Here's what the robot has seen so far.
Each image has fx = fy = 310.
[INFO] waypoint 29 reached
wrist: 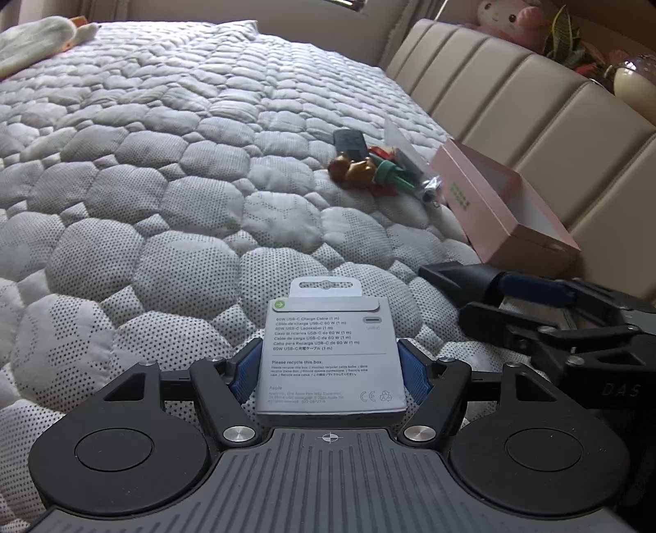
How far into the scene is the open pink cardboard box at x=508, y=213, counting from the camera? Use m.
Roughly 0.304 metres
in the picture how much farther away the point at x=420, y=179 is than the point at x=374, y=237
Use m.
Roughly 0.068 metres
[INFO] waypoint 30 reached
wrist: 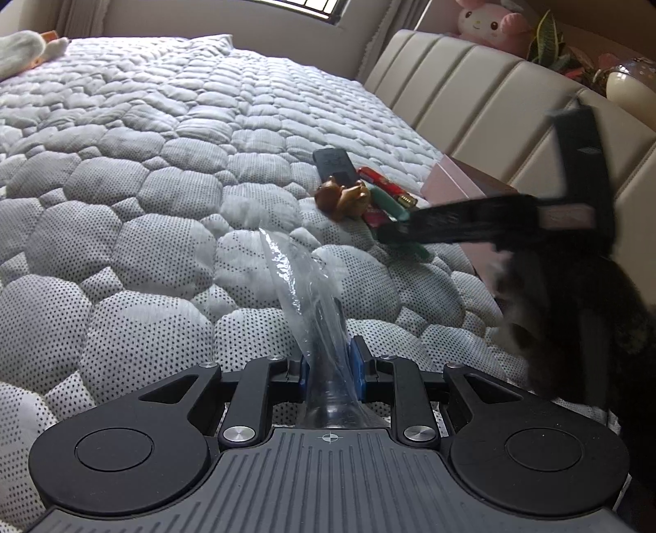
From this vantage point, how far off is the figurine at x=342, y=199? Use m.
Roughly 0.268 metres
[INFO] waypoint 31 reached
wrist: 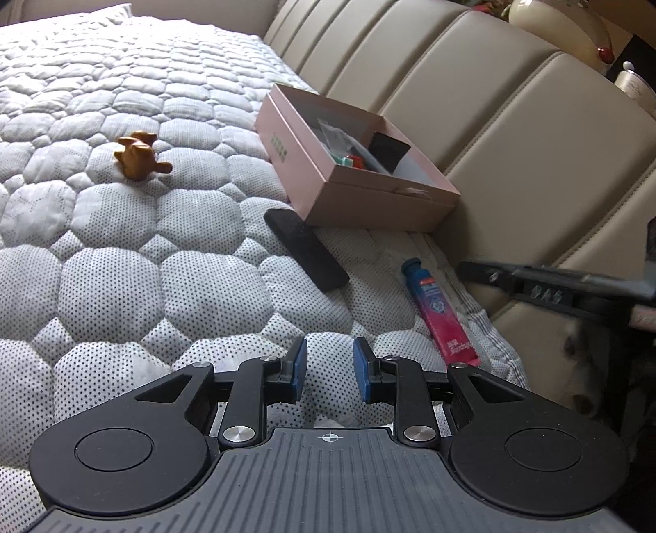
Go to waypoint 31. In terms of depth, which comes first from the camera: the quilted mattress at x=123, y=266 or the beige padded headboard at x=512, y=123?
The quilted mattress
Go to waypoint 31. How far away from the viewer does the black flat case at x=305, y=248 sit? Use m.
Roughly 0.252 metres
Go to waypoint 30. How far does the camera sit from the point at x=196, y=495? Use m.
Roughly 0.040 metres
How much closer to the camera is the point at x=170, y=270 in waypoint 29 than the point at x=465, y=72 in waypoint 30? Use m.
0.440 metres
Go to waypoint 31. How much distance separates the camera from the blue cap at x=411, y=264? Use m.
Roughly 0.302 metres
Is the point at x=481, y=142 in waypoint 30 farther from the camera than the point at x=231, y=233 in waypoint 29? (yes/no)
Yes
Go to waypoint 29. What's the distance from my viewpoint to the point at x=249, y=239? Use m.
Roughly 0.230 metres
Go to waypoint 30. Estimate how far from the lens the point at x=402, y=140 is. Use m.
Roughly 0.628 metres
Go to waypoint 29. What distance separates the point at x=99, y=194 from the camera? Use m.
Roughly 0.197 metres
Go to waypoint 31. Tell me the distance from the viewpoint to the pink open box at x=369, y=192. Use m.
Roughly 0.280 metres
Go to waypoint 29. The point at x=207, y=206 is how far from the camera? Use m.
Roughly 0.232 metres
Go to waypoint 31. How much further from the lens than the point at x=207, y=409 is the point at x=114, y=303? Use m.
Roughly 0.067 metres
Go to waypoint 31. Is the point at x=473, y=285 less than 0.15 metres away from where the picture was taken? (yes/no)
No
